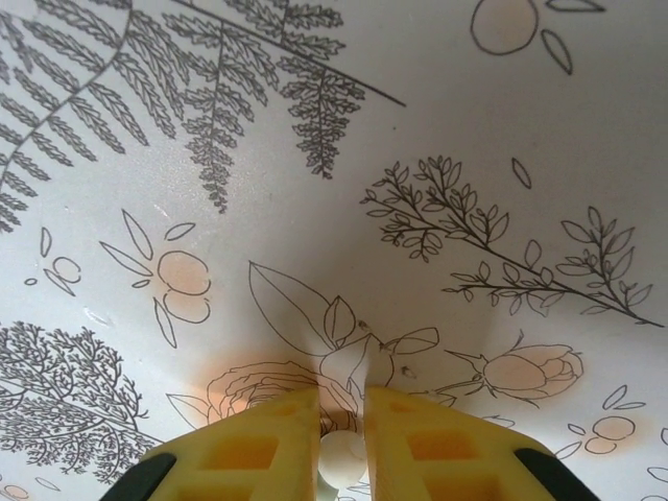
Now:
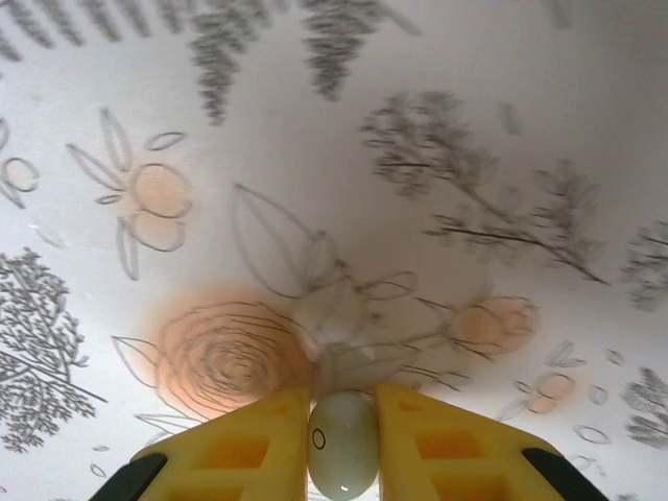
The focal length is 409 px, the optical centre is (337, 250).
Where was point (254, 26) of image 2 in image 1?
[240, 122]
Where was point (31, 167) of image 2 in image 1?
[75, 263]
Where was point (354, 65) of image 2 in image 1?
[343, 143]
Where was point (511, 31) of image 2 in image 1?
[507, 87]
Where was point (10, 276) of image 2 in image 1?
[75, 349]
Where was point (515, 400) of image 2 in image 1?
[567, 441]
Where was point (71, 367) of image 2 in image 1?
[136, 419]
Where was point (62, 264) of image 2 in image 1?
[113, 338]
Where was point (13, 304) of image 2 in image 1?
[81, 371]
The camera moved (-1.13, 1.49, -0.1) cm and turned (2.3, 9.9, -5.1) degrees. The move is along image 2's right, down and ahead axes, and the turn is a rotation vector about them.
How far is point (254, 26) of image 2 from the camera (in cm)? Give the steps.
Same point in image 1: (240, 122)
Lens distortion: small
With the camera's turn undone = (240, 122) rotated by (-2.3, -9.9, 5.1) degrees = (175, 122)
Shift in y = 122 − 26 = 96 px
Pixels from centre = 122 − 250 = -128 px
Depth = (focal length × move down − pixels from centre × move ahead) ÷ shift = (409 × 1.49 − (-128) × (-0.1)) ÷ 96 = (609.41 − 12.8) ÷ 96 = 596.61 ÷ 96 = 6.2 cm
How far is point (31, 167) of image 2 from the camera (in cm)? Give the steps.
Same point in image 1: (75, 263)
Lens distortion: small
With the camera's turn undone = (75, 263) rotated by (-2.3, -9.9, 5.1) degrees = (-40, 252)
Shift in y = 252 − 167 = 85 px
Pixels from centre = 252 − 250 = 2 px
Depth = (focal length × move down − pixels from centre × move ahead) ÷ shift = (409 × 1.49 − 2 × (-0.1)) ÷ 85 = (609.41 − (-0.2)) ÷ 85 = 609.61 ÷ 85 = 7.2 cm
